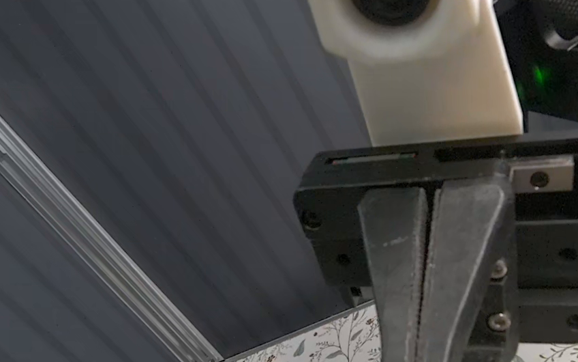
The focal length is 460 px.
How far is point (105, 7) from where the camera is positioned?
65.3cm

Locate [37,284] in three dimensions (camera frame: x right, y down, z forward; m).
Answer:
(-0.329, 0.138, 0.710)

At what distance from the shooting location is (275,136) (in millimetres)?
671

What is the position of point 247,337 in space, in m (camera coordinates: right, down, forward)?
(-0.072, 0.266, 0.844)

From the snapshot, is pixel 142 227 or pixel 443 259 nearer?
pixel 443 259

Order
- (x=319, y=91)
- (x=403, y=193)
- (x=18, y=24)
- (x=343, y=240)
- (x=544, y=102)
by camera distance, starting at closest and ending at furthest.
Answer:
(x=403, y=193)
(x=343, y=240)
(x=544, y=102)
(x=319, y=91)
(x=18, y=24)

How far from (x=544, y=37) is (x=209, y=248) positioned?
0.646 metres

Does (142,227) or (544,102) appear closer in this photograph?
(544,102)

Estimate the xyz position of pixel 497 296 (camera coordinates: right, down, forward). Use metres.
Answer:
(0.063, 0.032, 0.128)

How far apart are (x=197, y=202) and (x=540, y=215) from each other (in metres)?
0.640

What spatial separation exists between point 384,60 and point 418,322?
63mm

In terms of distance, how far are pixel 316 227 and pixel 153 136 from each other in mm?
587

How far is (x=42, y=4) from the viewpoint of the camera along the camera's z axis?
0.671 metres

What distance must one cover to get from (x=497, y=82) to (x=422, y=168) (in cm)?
3.3

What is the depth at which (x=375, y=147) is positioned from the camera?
0.166 metres

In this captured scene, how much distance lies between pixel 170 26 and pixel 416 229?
574mm

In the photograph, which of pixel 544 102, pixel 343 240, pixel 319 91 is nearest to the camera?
pixel 343 240

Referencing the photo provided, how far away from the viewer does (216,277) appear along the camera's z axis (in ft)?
2.617

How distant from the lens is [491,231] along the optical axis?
115 mm

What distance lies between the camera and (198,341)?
0.853 meters

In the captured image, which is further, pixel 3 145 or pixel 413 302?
pixel 3 145

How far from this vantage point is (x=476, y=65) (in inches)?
5.23

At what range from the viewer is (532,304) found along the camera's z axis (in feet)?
0.461
